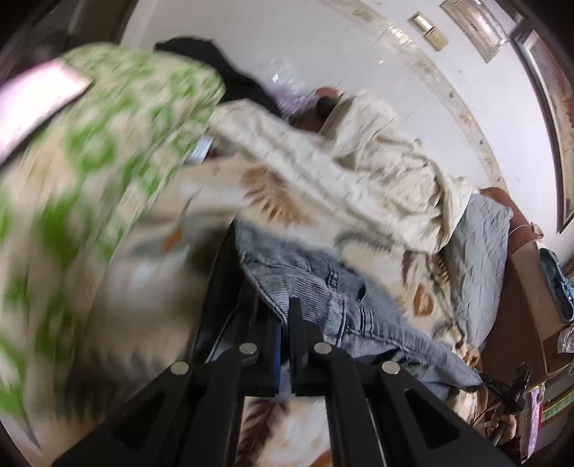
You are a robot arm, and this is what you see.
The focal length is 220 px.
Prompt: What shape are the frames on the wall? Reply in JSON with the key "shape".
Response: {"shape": "rectangular"}

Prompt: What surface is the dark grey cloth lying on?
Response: It is lying on a cream-coloured sheet with a brownish pattern, which looks like bedding.

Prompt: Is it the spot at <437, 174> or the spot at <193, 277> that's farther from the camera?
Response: Out of the spot at <437, 174> and the spot at <193, 277>, the one further from the camera is the spot at <437, 174>.

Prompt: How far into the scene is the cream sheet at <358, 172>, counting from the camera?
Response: From the viewpoint of this photo, the cream sheet at <358, 172> is 0.541m away.

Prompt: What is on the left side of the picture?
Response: It is a cloth with a green and white pattern.

